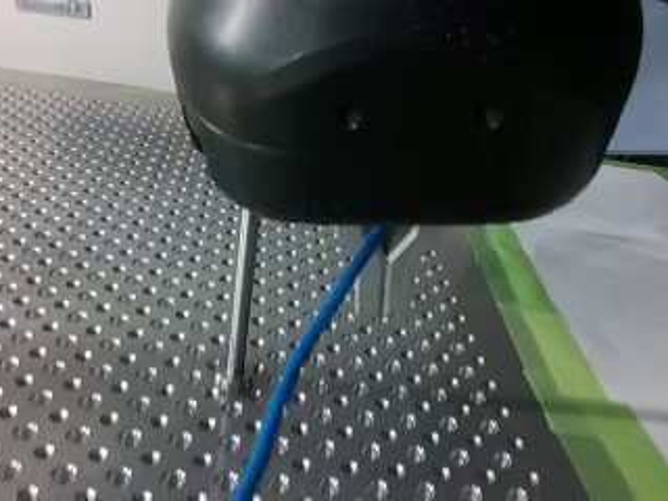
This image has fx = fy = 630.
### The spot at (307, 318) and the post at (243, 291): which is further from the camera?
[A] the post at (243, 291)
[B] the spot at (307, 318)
B

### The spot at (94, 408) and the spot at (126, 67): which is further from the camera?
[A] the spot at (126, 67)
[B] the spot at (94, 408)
A

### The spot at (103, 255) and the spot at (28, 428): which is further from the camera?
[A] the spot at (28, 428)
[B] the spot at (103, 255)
B

